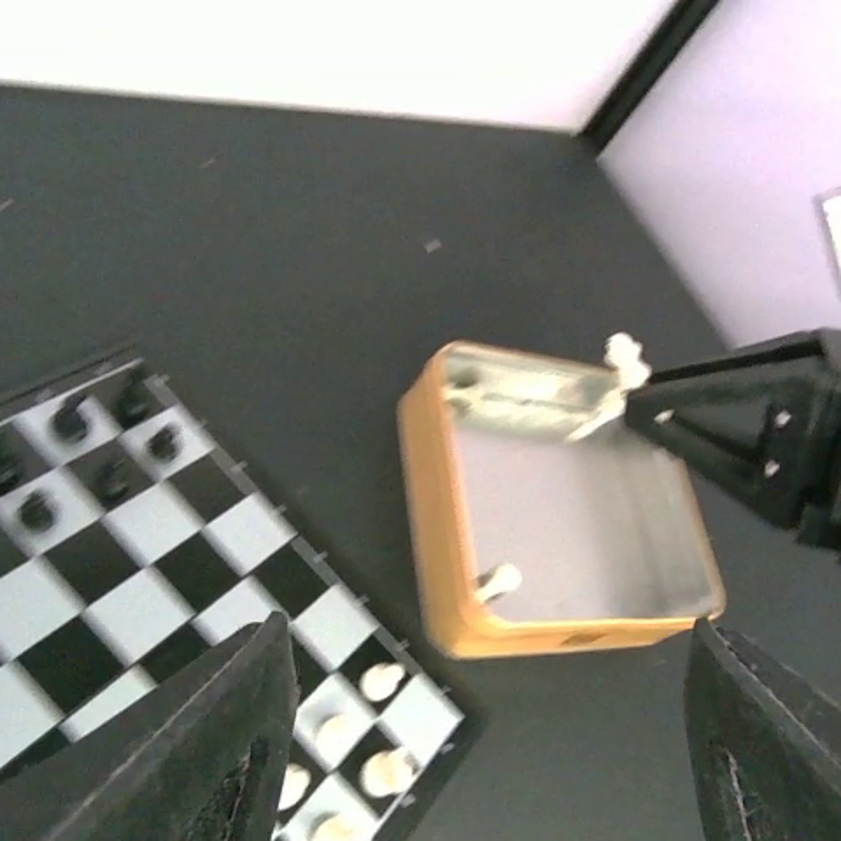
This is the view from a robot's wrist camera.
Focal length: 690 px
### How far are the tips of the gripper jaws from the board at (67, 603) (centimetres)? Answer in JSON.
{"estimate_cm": 27.1}

